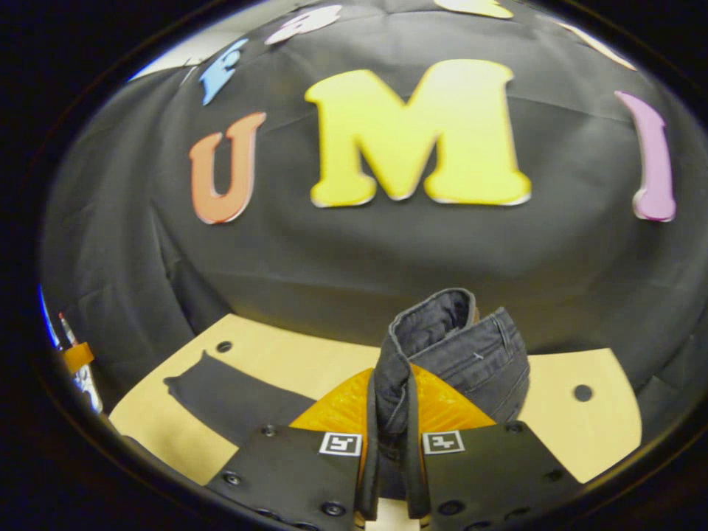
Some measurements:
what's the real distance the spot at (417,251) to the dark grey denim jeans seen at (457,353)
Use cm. 25.3 centimetres
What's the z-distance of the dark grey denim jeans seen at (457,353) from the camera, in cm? 11.6 centimetres
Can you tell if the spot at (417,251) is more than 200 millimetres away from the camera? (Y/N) Y
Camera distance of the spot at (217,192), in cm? 44.4 centimetres
